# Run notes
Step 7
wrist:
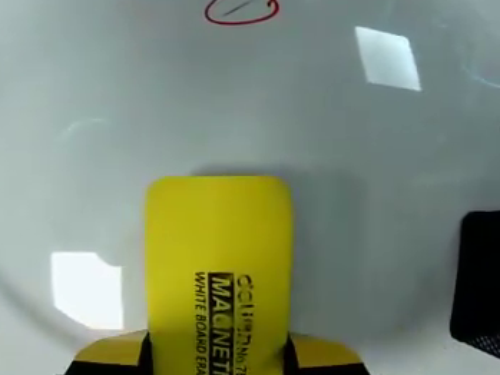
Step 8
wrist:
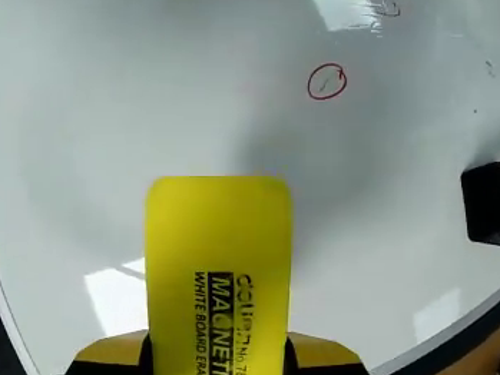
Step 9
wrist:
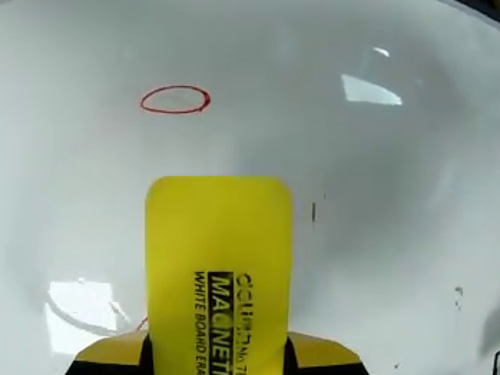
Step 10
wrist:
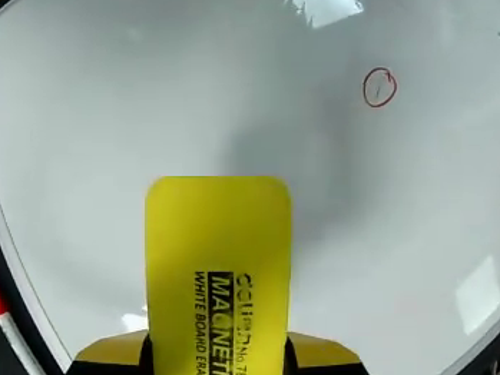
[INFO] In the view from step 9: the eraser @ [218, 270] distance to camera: 8.9 cm
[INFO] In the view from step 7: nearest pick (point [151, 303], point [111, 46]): point [151, 303]
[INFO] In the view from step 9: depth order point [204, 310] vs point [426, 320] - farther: point [426, 320]
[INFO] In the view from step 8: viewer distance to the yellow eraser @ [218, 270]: 8.8 cm
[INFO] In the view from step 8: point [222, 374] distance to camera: 8.3 cm
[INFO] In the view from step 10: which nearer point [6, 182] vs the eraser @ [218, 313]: the eraser @ [218, 313]
